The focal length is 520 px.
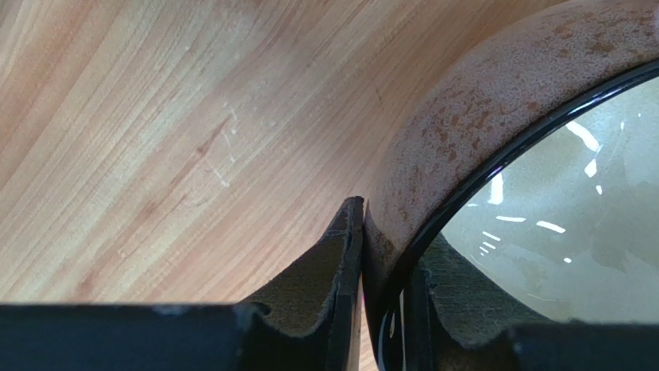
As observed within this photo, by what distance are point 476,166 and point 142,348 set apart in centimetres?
6.4

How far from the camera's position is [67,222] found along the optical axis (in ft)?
0.743

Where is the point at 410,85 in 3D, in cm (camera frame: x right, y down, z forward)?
(2.8, -3.5, 17.5)

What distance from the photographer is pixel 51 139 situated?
0.207 metres

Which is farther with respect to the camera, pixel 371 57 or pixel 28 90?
pixel 28 90

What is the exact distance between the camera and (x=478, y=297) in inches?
3.14

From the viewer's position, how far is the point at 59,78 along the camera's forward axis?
0.633ft

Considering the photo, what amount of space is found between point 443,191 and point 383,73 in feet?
0.307

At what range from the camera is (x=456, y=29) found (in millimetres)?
163

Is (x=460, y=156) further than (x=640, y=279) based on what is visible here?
No

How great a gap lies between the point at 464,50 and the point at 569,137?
4.5 cm

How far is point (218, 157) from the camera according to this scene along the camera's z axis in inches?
7.91

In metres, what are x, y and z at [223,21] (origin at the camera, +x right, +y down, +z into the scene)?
(-0.035, -0.055, 0.174)

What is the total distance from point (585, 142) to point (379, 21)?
7.8cm

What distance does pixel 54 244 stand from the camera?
234mm

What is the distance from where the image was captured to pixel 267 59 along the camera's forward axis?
17.8 cm

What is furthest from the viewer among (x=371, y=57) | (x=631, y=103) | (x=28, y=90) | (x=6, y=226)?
(x=6, y=226)

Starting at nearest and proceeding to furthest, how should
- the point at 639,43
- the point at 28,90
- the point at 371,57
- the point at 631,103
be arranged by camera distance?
the point at 639,43 → the point at 631,103 → the point at 371,57 → the point at 28,90

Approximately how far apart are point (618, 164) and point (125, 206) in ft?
0.610

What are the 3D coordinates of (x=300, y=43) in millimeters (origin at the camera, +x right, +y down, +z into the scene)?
(-9, -48, 173)

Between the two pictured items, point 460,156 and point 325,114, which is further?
point 325,114

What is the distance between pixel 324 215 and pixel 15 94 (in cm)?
12.1

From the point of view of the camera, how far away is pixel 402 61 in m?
0.171
